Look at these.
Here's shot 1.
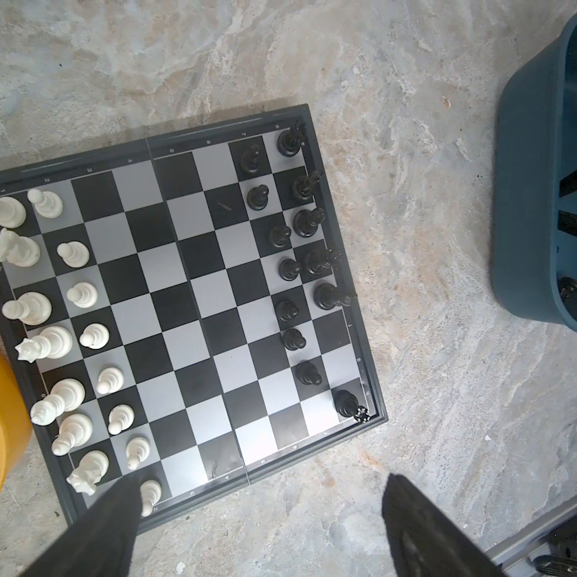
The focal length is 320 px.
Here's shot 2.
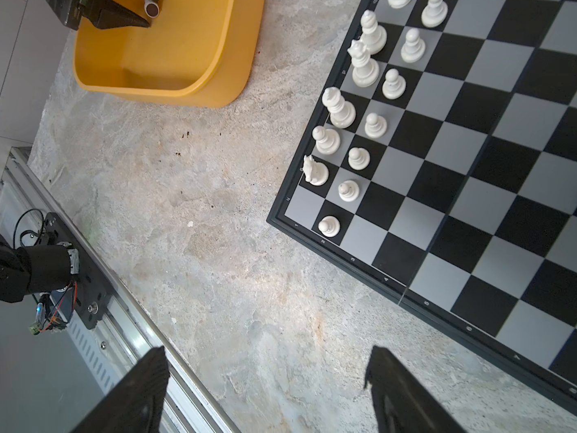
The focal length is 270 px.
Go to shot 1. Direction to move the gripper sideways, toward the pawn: left.
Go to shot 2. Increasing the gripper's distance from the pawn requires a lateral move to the left.
